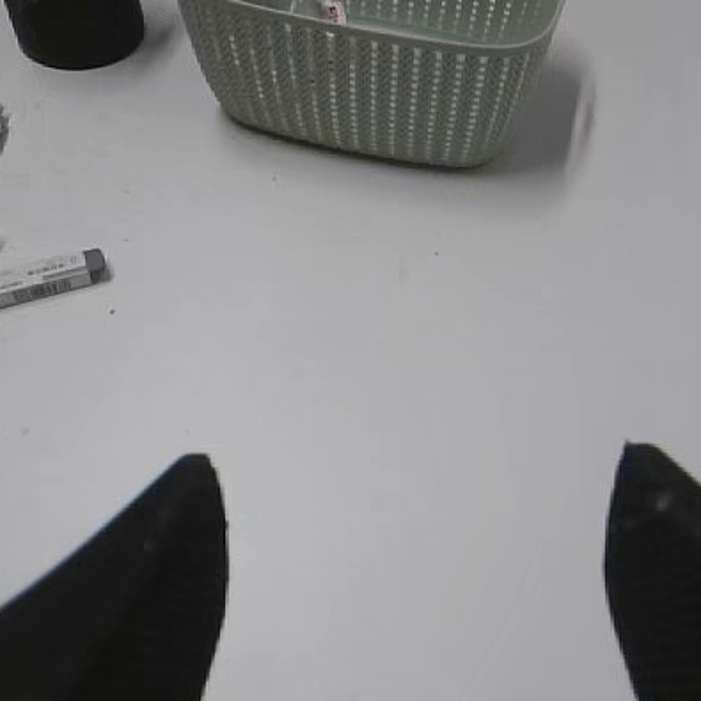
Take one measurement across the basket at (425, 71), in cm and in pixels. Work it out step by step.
Real size ≈ 18.7 cm
Opposite edges: (197, 55), (543, 55)
Apparent size = 543 − 197 = 346 px
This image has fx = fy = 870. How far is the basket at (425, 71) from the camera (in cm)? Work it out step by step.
Depth = focal length × real size / apparent size = 870 × 18.7 / 346 = 47.0 cm
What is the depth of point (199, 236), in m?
0.46
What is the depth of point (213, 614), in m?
0.11
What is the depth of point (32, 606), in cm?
8.1
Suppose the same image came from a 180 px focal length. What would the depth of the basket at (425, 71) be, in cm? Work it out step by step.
Depth = focal length × real size / apparent size = 180 × 18.7 / 346 = 9.7 cm
